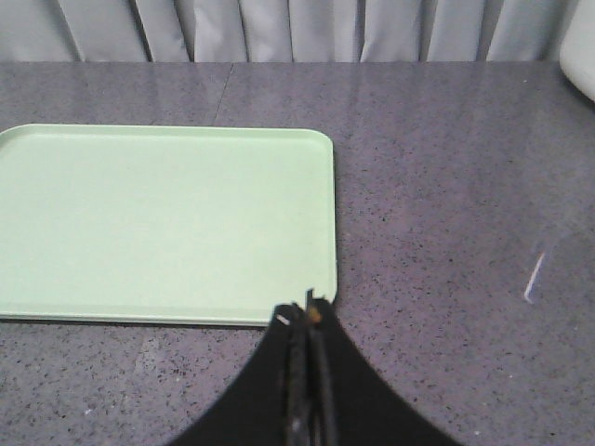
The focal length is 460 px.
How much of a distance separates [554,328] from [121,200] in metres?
0.378

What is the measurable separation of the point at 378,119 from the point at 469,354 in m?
0.320

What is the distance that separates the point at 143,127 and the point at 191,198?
0.135m

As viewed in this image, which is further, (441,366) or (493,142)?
(493,142)

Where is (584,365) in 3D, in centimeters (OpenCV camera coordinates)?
(19.1, 10.1, 30.4)

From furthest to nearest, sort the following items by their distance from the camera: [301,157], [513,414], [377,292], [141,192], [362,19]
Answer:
1. [362,19]
2. [301,157]
3. [141,192]
4. [377,292]
5. [513,414]

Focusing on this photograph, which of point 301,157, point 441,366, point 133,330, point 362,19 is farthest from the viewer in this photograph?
point 362,19

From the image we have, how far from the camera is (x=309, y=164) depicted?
1.573 ft

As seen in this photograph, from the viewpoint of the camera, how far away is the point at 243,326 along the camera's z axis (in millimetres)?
331

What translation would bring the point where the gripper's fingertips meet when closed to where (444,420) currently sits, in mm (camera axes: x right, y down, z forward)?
(88, 94, 162)

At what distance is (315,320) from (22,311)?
30.9 cm

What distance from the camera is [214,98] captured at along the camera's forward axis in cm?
60.0

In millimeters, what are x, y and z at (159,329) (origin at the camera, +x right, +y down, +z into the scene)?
(-97, 84, 331)

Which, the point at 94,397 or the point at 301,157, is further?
the point at 301,157

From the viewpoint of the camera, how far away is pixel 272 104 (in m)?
0.586

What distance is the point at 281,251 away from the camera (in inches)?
15.17

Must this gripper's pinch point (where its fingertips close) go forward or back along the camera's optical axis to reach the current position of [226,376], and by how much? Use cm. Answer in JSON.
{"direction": "forward", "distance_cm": 18.5}

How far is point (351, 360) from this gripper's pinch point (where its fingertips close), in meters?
0.034

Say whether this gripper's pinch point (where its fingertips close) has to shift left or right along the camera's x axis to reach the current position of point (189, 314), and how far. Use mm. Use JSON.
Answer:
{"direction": "left", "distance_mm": 80}

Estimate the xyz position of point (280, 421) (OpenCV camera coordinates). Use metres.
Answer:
(-0.002, 0.030, 0.066)

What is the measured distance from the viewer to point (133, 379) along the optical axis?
0.990 feet

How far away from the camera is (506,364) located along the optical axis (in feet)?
1.003

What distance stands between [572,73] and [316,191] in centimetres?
37.6

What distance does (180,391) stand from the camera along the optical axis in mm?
295

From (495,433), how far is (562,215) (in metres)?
0.230

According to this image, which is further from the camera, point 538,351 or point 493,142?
point 493,142

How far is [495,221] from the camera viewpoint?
16.23 inches
